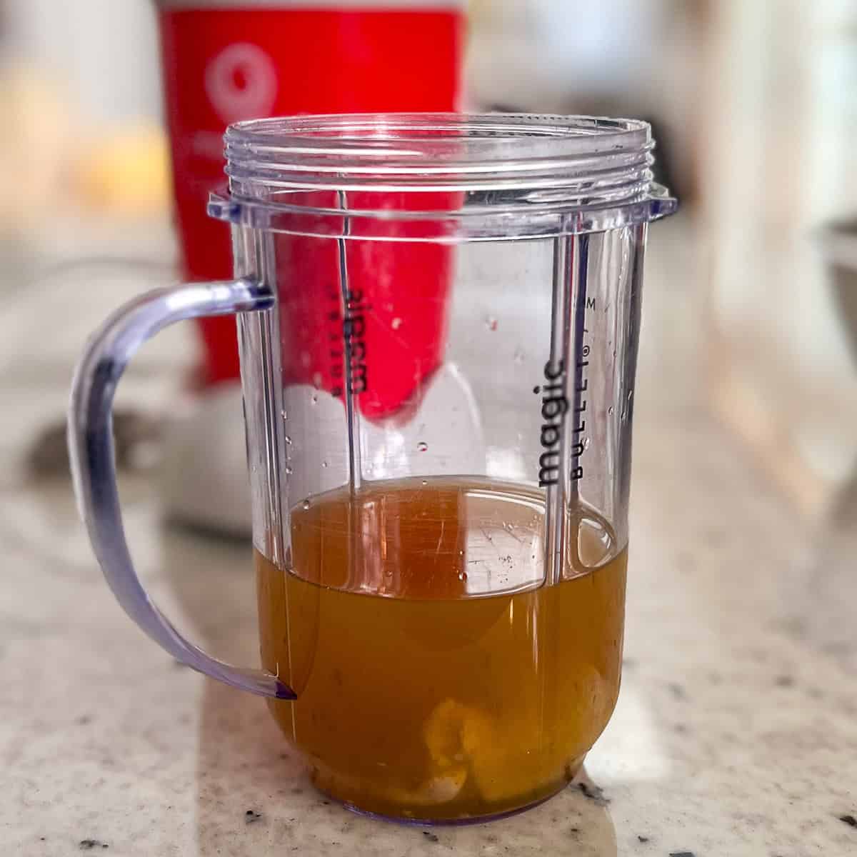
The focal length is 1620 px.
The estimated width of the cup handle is 47 mm.
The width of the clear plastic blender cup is 111 mm.
